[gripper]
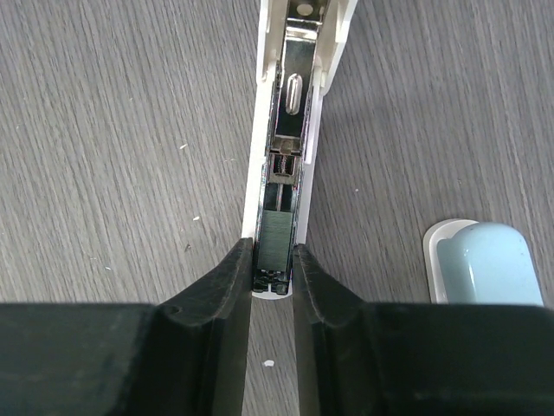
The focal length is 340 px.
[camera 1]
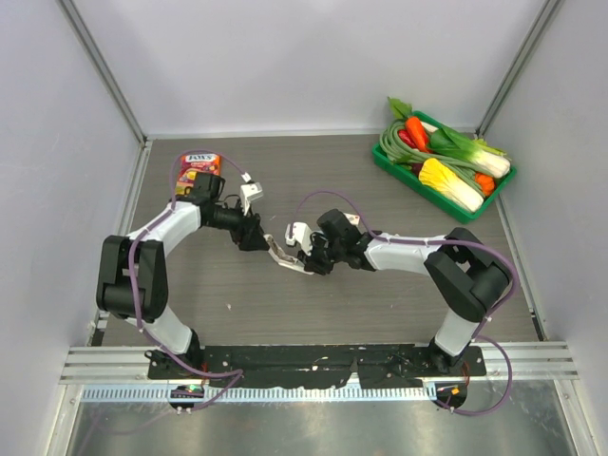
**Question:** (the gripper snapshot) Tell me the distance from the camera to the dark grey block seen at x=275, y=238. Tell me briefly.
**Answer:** Estimated at 0.134 m.

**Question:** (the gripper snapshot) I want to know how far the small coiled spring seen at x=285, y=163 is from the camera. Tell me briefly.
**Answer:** About 0.128 m from the camera.

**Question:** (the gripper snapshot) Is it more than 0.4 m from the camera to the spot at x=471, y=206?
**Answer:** no

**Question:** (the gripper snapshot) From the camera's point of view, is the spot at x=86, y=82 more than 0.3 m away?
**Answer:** no

